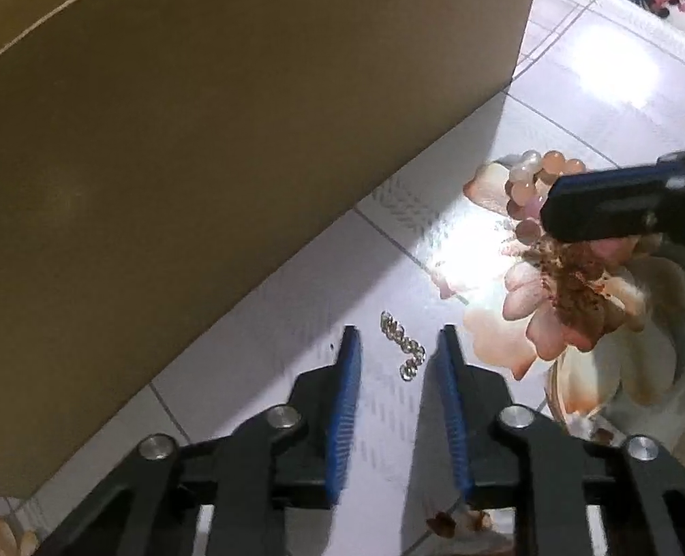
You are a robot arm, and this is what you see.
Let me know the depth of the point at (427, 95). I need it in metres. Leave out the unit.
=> 0.134
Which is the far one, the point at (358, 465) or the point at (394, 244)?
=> point at (394, 244)
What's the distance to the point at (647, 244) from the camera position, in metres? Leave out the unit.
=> 0.134
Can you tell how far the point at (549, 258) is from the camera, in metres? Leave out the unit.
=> 0.137
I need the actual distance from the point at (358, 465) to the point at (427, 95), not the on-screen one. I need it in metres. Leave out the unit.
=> 0.124
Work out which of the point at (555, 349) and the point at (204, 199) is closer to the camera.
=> point at (204, 199)
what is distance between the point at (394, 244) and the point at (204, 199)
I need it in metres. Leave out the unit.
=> 0.073
